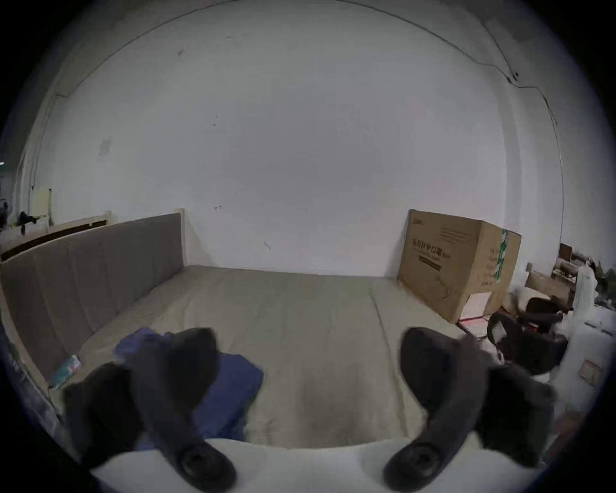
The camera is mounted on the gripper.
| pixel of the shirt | (233, 389) |
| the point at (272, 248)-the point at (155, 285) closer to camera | point at (155, 285) |
